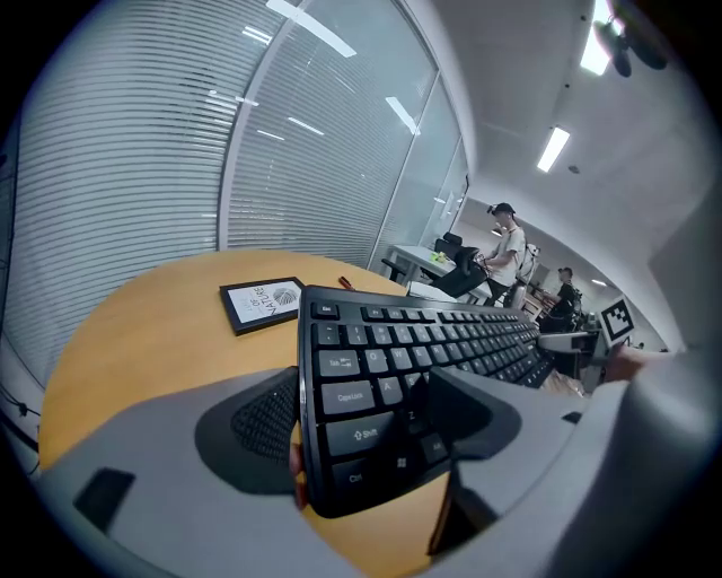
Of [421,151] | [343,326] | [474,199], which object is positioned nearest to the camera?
[343,326]

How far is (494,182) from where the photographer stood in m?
2.636

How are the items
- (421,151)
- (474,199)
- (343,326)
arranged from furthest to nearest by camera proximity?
1. (474,199)
2. (421,151)
3. (343,326)

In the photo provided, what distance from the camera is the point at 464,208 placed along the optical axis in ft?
10.670

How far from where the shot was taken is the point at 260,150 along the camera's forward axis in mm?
445

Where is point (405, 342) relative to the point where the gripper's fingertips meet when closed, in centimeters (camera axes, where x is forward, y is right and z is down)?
(0.5, 2.3, -1.5)

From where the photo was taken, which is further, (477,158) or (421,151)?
(477,158)

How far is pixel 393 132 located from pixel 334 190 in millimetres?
564

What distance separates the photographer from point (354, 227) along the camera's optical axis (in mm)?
1063

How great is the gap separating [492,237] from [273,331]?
430.1cm

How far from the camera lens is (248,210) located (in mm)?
537

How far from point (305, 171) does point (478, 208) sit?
3904mm

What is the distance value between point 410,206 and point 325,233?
971 mm

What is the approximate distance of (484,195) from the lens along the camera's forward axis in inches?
112.79

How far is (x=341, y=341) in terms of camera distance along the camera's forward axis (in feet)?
0.355

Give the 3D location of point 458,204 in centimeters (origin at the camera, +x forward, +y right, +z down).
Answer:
(289.6, 190.4, -164.0)

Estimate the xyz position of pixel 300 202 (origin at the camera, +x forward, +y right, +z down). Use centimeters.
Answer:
(68.8, -27.1, -38.1)

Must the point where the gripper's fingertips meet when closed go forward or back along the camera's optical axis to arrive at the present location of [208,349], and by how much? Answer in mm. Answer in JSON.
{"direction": "forward", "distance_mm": 93}

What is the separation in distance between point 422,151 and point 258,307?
5.248 feet

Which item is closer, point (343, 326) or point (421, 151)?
point (343, 326)

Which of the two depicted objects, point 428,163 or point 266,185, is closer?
point 266,185

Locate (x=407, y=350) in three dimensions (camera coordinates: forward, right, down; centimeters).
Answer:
(11.5, 3.3, 4.4)

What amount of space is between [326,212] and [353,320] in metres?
0.840

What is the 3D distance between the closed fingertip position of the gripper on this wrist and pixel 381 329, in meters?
0.026

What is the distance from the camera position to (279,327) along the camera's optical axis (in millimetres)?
303

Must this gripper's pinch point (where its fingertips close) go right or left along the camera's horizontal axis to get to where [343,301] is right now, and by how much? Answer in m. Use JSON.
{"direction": "left", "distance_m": 0.021}

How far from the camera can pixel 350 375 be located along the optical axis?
0.313ft
